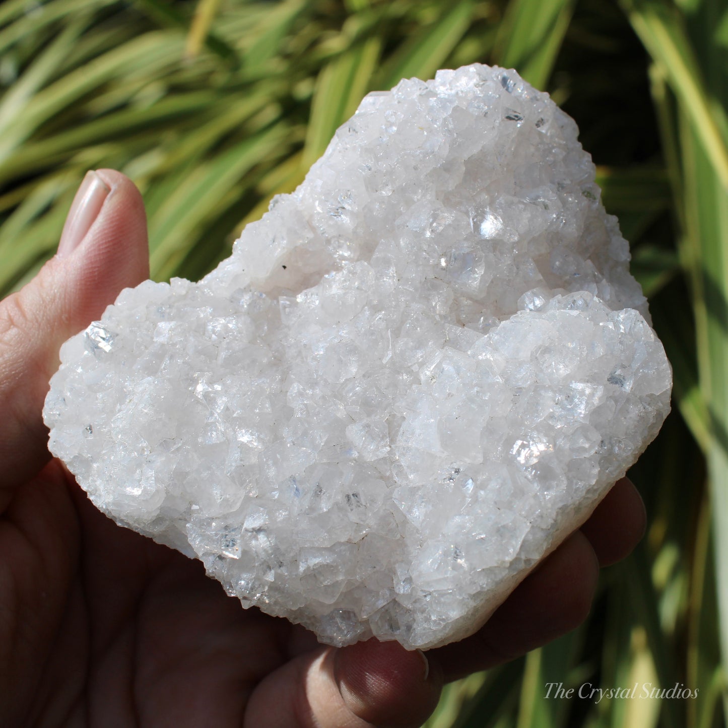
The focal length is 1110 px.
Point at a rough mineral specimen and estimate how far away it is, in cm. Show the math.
Pixel: (381, 375)
Endpoints: (140, 532), (612, 217)
Apparent size = √((612 − 140)² + (532 − 217)²) = 567 px
Physical size ≈ 9.6 cm
Depth = focal length × physical size ÷ apparent size = 1110 × 9.6 ÷ 567 = 18.8 cm
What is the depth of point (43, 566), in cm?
21.7
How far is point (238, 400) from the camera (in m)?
0.187
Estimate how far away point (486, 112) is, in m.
0.198
